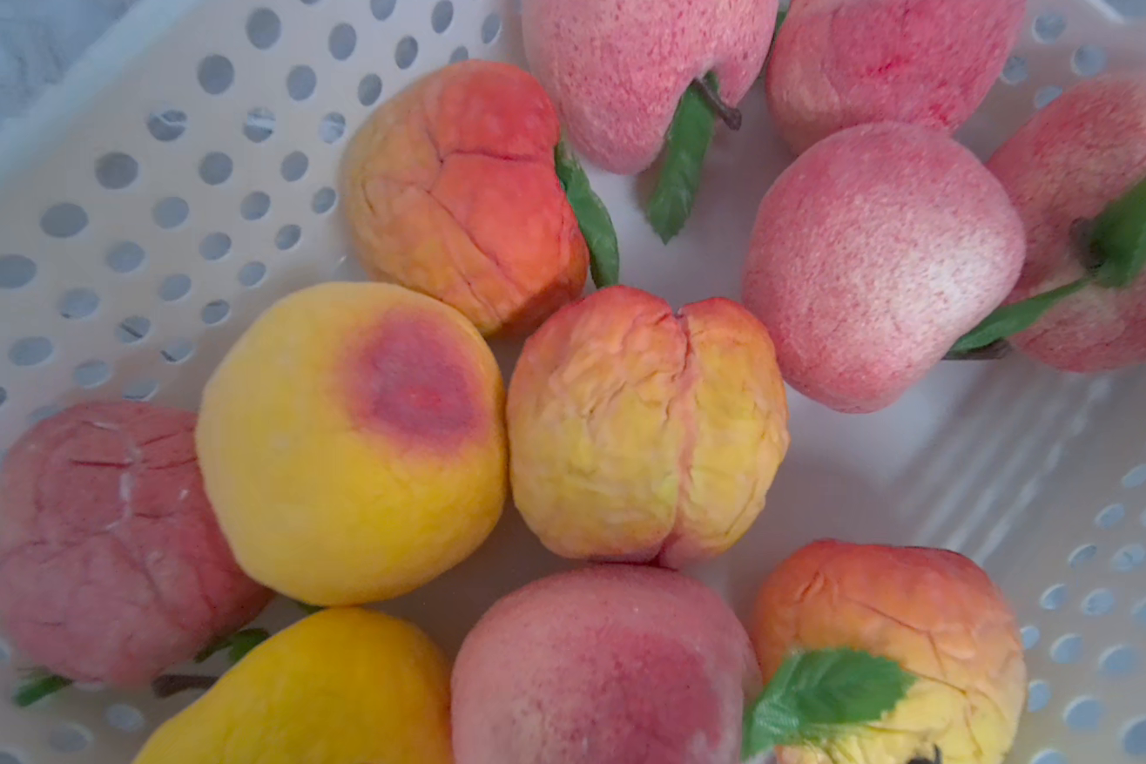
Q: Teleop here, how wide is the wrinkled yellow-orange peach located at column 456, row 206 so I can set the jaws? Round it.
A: That'd be about 5 centimeters.
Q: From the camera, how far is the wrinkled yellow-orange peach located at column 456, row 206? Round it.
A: I'd say 14 centimeters.
